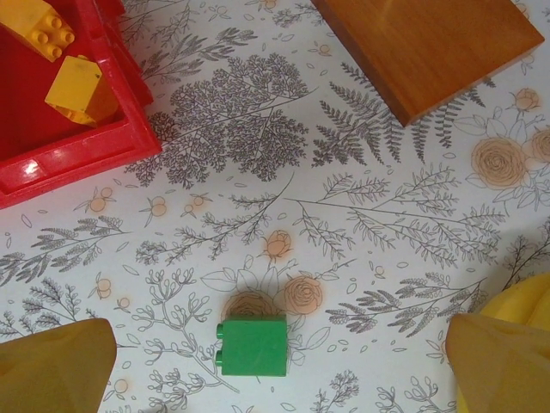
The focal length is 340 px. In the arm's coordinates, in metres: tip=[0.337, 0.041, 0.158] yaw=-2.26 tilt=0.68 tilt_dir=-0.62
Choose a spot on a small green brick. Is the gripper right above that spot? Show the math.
Small green brick: pixel (252, 346)
Going straight down, the gripper lands at: (291, 307)
Error right in the picture ≈ -0.024 m
Error up in the picture ≈ -0.020 m
Picture right, in the arm's axes = (cos(yaw), sin(yaw)) = (cos(-2.26), sin(-2.26)) = (-0.636, -0.772)
Picture up, in the arm's axes = (-sin(yaw), cos(yaw)) = (0.772, -0.636)
Move = error right × picture right + error up × picture up = -0.024 × (-0.636, -0.772) + (-0.020) × (0.772, -0.636) = (0.000, 0.031) m
Goal = tip + move = (0.337, 0.041) + (0.000, 0.031) = (0.337, 0.072) m
Distance to move = √(0.000² + 0.031²) = 0.031 m
Lined up (within 0.02 m)? 0.031 ≥ 0.02, so no
